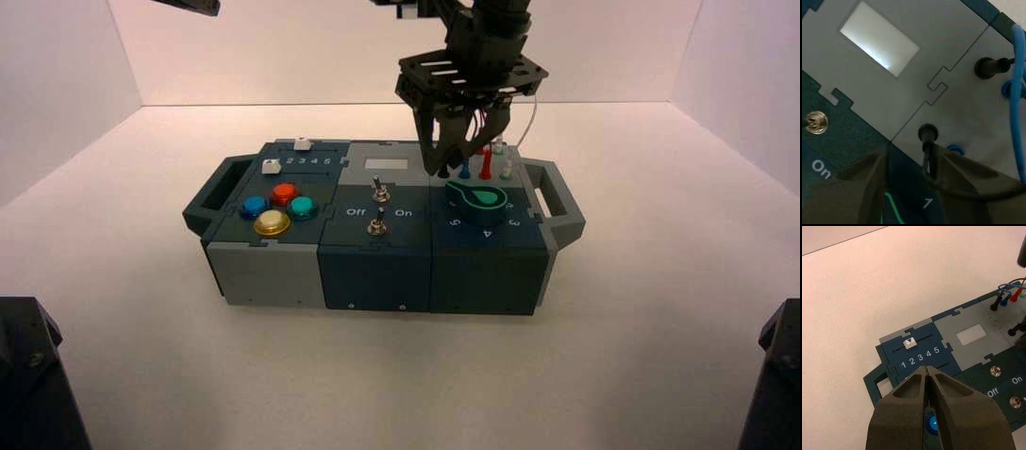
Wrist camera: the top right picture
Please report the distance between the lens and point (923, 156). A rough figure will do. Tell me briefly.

That's 0.16 metres.

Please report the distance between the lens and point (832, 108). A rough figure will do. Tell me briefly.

That's 0.16 metres.

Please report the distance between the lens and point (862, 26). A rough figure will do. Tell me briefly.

That's 0.15 metres.

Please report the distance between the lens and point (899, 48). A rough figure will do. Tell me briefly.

That's 0.15 metres.

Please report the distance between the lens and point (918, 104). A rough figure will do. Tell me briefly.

That's 0.16 metres.

